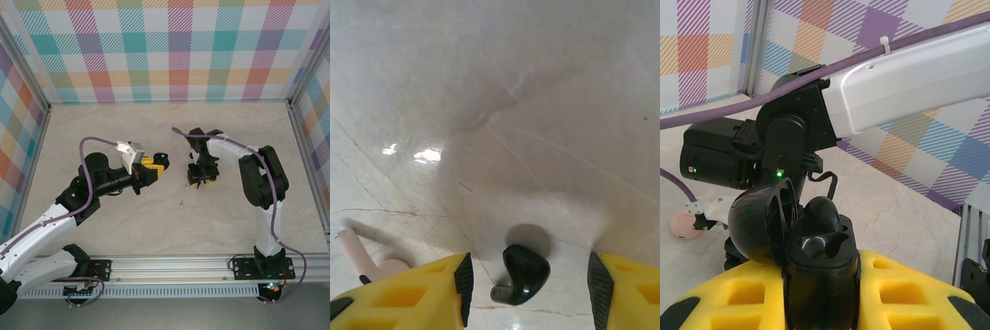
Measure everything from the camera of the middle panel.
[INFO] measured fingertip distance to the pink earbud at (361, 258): 6 centimeters.
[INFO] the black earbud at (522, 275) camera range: 9 centimeters.
